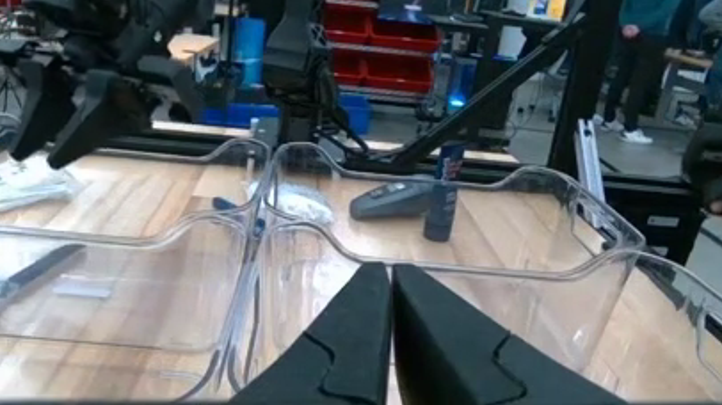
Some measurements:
The distance from the camera to point [573, 235] is 67.2 cm.
The z-distance from the camera to point [345, 173] is 74.9 cm.
The distance from the camera to point [413, 393] is 9.0 cm.
The distance from point [9, 325] to point [482, 368] is 39.3 cm.
Point [482, 368] appears at a camera distance of 6.7 cm.
The distance from the camera to point [648, 295] is 55.2 cm.
